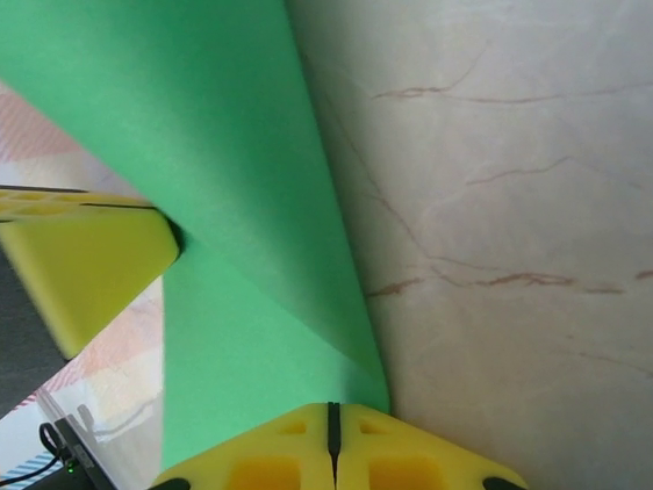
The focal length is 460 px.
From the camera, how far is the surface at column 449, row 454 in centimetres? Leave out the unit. 6.7
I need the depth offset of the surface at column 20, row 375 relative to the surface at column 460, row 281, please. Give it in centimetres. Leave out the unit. 4.1
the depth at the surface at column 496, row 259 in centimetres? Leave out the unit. 6.1
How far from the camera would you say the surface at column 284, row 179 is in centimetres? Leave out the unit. 6.8
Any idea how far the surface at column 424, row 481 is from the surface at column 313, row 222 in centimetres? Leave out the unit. 4.3
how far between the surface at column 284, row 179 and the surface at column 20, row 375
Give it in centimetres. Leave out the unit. 8.8
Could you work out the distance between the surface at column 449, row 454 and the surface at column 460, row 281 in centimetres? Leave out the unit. 2.6
